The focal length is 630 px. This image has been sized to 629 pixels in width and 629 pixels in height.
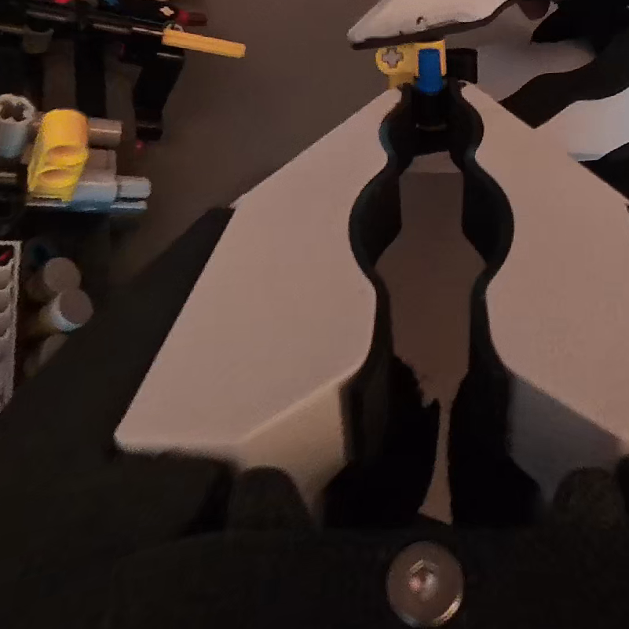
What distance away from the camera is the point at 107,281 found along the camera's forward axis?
174mm

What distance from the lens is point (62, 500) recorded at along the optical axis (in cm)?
7.1

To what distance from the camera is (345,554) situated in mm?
59

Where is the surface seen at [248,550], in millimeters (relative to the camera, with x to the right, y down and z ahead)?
(-4, 18, 61)

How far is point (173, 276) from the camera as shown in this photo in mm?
89

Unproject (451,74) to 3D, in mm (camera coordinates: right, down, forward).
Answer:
(31, -54, 133)

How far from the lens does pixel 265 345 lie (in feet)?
0.260

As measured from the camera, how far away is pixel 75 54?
194 mm

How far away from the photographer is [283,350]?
3.08 inches

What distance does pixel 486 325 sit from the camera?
0.251 ft
